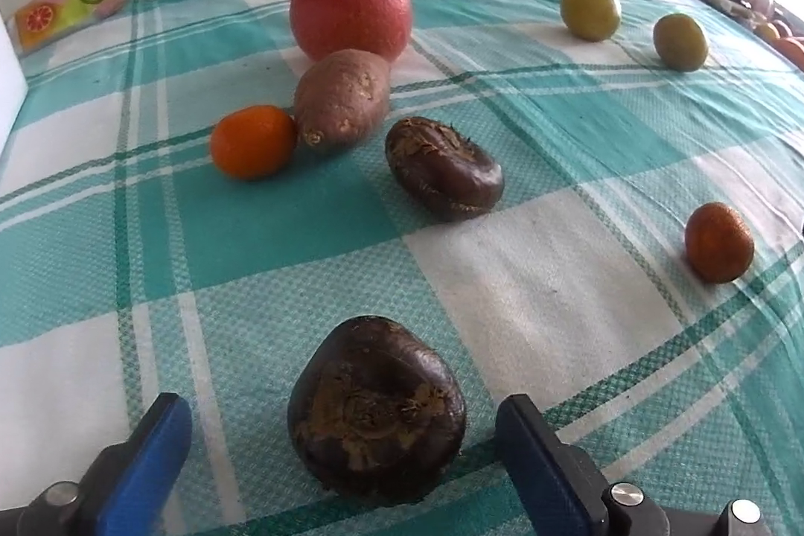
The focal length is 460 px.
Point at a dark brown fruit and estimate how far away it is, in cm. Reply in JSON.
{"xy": [377, 406], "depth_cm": 9.2}
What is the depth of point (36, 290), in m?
0.150
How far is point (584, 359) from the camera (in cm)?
12.5
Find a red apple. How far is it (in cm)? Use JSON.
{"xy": [351, 13], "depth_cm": 20.1}
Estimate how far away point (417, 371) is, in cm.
9.5
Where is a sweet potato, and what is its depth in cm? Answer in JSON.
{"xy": [341, 99], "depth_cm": 16.3}
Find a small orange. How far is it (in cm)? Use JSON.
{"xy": [719, 240], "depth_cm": 12.8}
